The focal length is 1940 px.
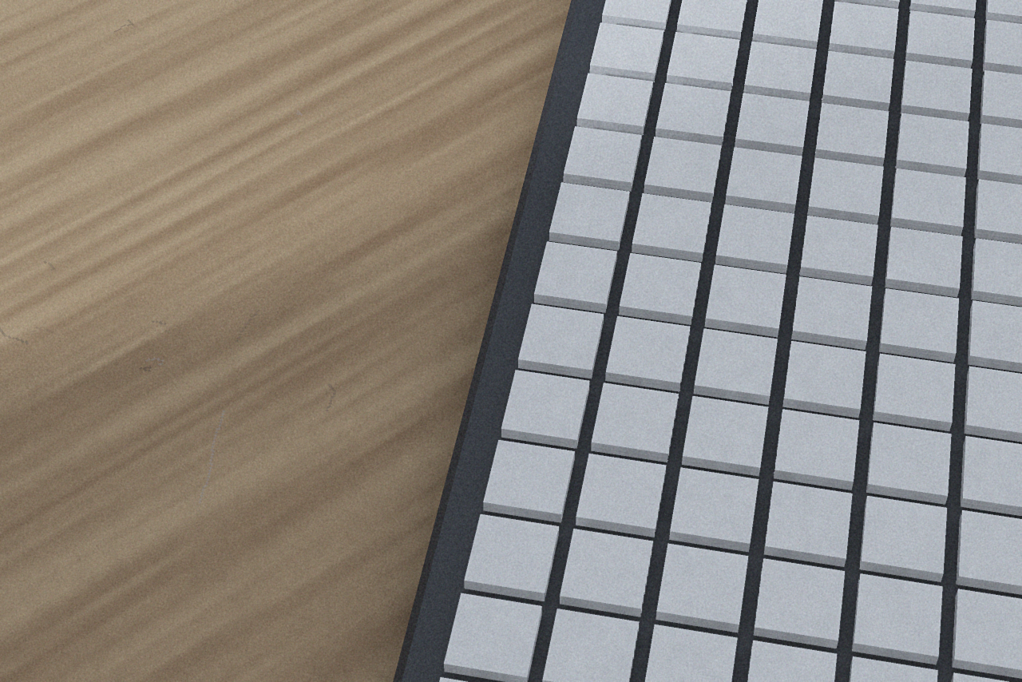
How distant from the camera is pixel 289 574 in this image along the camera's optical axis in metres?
0.40

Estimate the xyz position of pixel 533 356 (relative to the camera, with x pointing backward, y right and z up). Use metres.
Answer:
(-0.416, 0.005, -0.003)

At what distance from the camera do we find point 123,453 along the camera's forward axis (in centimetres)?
42.1

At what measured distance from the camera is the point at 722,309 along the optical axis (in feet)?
1.39

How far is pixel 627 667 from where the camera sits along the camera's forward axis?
36.8cm

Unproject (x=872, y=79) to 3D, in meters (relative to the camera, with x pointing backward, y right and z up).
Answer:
(-0.472, 0.088, 0.064)

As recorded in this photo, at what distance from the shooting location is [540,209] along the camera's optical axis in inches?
17.66

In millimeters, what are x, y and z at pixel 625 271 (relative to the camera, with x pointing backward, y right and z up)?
(-436, 26, 16)

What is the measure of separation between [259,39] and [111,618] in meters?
0.18

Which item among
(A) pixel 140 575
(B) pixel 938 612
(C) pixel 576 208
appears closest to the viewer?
(B) pixel 938 612

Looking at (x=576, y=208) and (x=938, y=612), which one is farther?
(x=576, y=208)

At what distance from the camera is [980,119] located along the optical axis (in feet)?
1.53

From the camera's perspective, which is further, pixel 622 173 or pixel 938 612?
pixel 622 173

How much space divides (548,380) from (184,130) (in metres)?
0.13

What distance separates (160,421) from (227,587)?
0.05 meters

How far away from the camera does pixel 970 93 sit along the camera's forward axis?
46.9cm

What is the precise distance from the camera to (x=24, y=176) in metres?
0.48

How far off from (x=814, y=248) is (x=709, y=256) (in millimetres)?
24

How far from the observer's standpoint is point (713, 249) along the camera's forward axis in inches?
17.34

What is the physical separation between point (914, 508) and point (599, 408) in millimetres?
68

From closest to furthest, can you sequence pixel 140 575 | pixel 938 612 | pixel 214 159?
1. pixel 938 612
2. pixel 140 575
3. pixel 214 159

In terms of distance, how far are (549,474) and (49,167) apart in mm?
162

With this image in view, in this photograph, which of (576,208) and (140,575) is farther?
(576,208)
